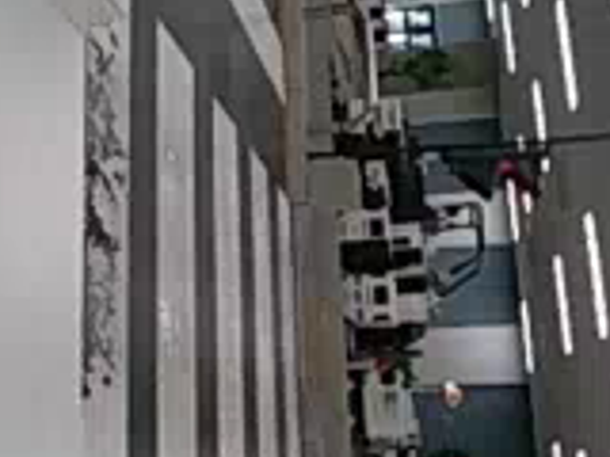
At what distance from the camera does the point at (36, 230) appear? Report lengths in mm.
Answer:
About 651mm
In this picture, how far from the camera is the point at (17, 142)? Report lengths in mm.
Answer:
About 624mm
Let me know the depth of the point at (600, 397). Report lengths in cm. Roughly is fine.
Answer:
About 875cm
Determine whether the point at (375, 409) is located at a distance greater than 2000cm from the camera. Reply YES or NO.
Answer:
NO
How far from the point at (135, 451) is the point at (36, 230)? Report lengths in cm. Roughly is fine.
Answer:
About 242cm
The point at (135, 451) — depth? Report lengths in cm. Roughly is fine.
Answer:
About 290cm
